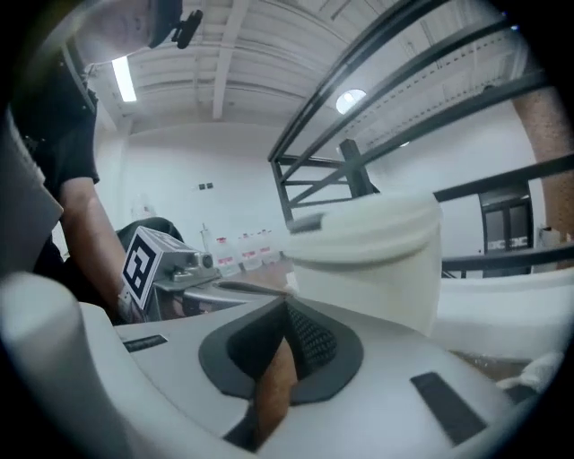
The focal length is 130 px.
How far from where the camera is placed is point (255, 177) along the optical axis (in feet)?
8.581

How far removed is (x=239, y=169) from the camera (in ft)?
8.203

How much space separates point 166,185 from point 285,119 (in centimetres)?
333.4

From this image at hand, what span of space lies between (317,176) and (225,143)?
2.249m

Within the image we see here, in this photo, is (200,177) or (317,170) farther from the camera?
(317,170)

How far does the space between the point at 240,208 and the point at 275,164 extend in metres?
1.575

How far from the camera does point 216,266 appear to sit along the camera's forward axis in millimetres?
1982

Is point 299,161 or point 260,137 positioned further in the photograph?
point 260,137

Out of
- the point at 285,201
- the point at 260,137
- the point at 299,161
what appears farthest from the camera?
the point at 260,137

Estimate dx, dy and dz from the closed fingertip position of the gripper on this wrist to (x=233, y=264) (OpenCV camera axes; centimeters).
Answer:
(-85.5, 53.9, 198.4)

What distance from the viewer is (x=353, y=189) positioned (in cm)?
143.8

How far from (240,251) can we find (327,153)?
12.120ft

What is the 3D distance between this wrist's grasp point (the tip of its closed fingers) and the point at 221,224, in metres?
2.408

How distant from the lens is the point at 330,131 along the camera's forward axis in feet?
1.641

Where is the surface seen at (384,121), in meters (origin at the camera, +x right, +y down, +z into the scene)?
(3.554, -3.870, 3.518)

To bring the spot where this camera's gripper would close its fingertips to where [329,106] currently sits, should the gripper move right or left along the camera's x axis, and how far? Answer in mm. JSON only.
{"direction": "right", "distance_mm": 1162}

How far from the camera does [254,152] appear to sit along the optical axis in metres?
2.678

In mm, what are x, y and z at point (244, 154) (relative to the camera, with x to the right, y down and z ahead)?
(-885, -1542, 2585)

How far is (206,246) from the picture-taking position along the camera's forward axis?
6.816 feet

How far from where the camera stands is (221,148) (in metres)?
2.403

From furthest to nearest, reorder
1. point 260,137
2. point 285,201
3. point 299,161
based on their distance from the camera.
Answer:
point 260,137
point 285,201
point 299,161

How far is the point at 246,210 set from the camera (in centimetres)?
244.7

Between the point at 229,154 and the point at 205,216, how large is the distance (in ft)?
4.447

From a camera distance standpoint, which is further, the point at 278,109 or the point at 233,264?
the point at 278,109

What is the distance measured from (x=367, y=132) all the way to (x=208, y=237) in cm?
624.3

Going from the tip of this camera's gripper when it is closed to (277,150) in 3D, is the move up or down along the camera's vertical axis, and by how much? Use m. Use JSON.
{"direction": "up", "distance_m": 0.635}

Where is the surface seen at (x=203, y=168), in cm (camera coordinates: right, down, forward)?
(-158.1, -113.5, 221.8)
